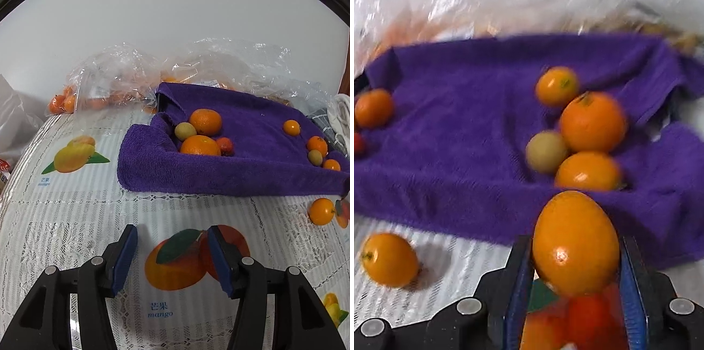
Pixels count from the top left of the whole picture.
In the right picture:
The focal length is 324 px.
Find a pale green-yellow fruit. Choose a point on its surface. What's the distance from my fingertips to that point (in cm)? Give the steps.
Where the fingertips would meet: pixel (577, 252), depth ≈ 12.9 cm
Pale green-yellow fruit: pixel (546, 150), depth ≈ 19.4 cm
Ahead = object depth − fingertip depth = 19.4 − 12.9 = 6.5 cm
Right of the fingertips ≈ -1.8 cm
Down from the fingertips ≈ -4.4 cm
Straight-line distance = √(ahead² + right² + down²) = √(6.5² + (-1.8)² + (-4.4)²) = 8.1 cm
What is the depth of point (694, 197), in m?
0.144
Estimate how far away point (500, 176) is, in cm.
20.4
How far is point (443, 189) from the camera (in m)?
0.162
